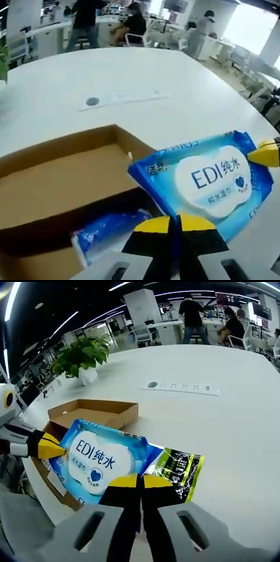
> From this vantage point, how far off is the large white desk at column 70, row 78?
Maybe 20.0 inches.
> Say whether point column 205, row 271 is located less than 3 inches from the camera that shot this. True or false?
True
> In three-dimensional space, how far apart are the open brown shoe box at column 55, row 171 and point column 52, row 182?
The distance is about 1.3 inches.
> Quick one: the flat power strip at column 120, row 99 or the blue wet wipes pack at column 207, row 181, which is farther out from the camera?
I'd go with the flat power strip.
